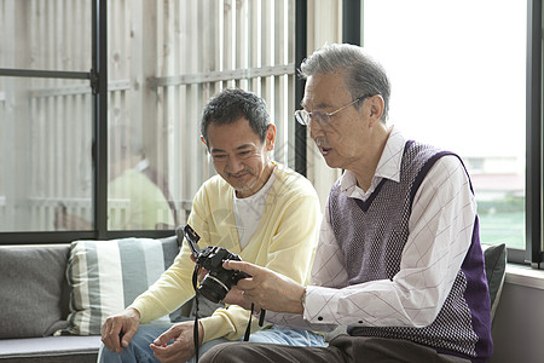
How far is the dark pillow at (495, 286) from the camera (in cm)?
192.6
